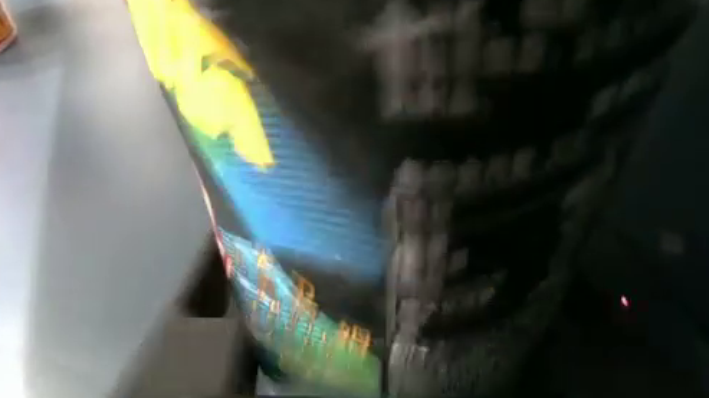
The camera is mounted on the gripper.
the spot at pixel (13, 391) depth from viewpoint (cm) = 15.8
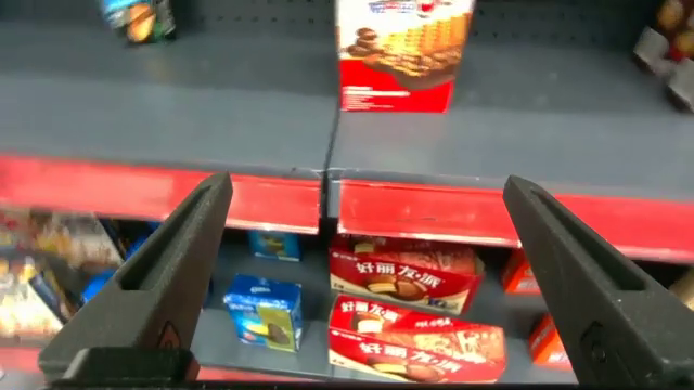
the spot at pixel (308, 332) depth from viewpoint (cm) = 57.0
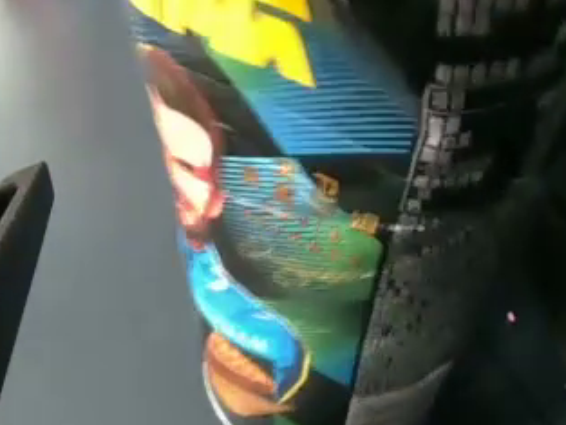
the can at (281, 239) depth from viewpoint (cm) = 8.7
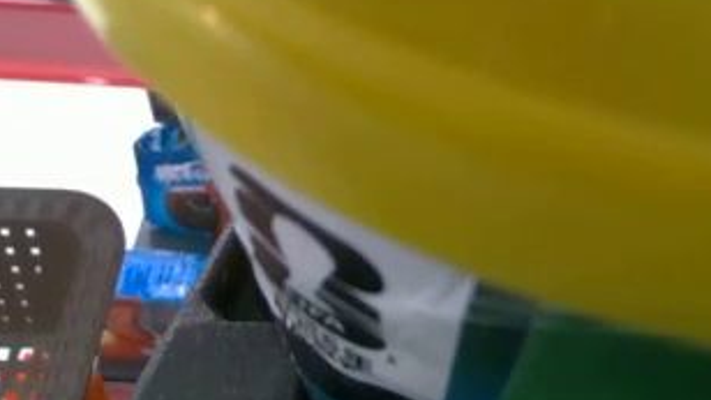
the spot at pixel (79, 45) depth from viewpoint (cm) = 37.9
